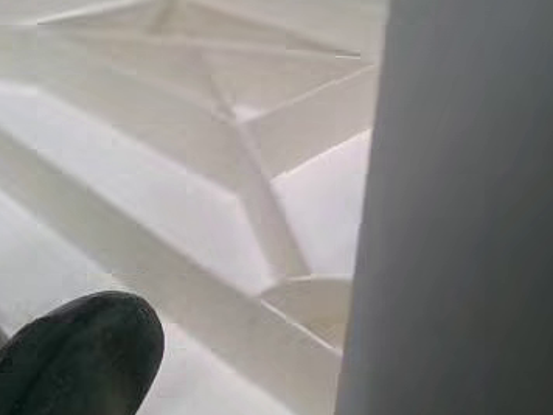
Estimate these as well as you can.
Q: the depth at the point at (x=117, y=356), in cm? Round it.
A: 8
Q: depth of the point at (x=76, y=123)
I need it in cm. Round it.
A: 25
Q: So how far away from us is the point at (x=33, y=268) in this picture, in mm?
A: 172
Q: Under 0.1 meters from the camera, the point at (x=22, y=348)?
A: yes
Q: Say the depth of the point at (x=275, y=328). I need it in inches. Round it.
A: 5
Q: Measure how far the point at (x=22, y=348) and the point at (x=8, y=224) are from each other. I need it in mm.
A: 134
